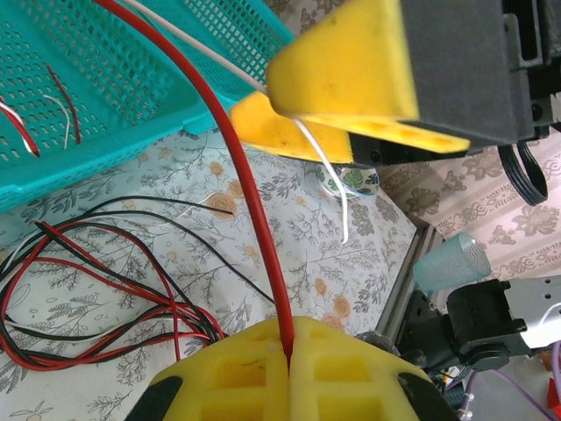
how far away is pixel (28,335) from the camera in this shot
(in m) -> 0.245 m
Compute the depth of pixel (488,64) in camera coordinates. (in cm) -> 8.6 cm
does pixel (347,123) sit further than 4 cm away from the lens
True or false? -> true
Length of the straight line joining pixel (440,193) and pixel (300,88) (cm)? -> 66.6 cm
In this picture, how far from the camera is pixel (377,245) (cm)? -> 56.3 cm
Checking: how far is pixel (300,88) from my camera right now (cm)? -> 8.8 cm
